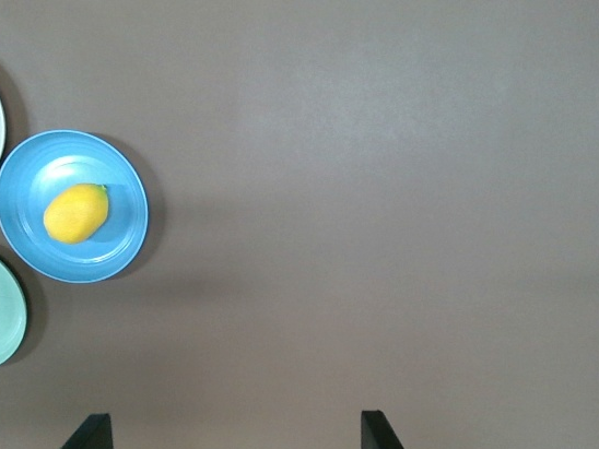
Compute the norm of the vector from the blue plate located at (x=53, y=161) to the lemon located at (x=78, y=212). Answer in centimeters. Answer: 9.6 centimeters.
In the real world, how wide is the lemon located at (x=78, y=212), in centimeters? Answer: 6.1 centimeters.
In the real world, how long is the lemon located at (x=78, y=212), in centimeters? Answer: 9.1 centimeters.
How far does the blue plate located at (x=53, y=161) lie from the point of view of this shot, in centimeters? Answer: 55.3 centimeters.
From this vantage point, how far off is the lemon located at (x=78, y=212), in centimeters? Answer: 51.6 centimeters.
